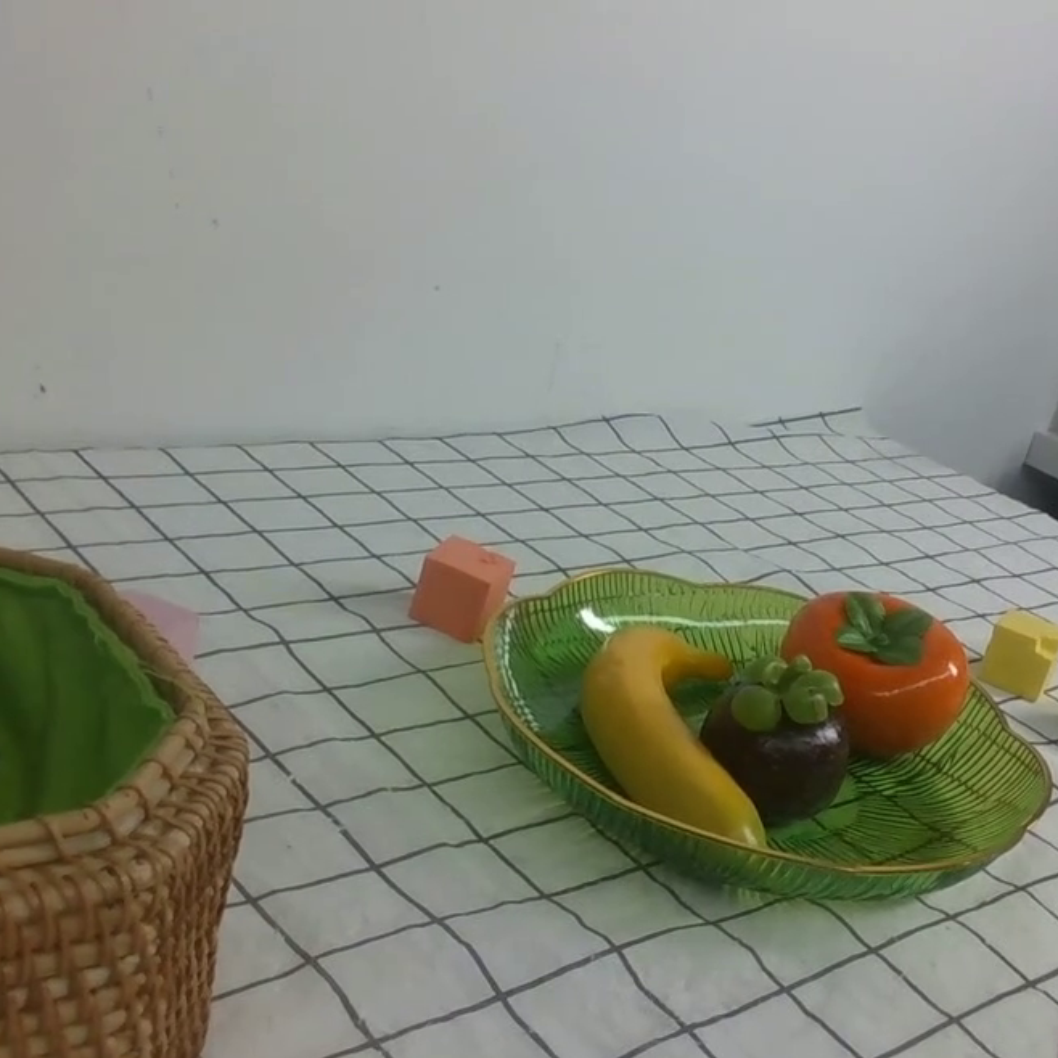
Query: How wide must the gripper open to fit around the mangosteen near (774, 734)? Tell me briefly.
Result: Probably around 6.0 cm.
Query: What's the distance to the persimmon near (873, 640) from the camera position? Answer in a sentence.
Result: The persimmon near (873, 640) sits about 65.8 cm away.
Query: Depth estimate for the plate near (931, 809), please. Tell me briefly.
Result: Close to 64.8 cm.
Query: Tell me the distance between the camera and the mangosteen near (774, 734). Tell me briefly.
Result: Depth: 58.4 cm.
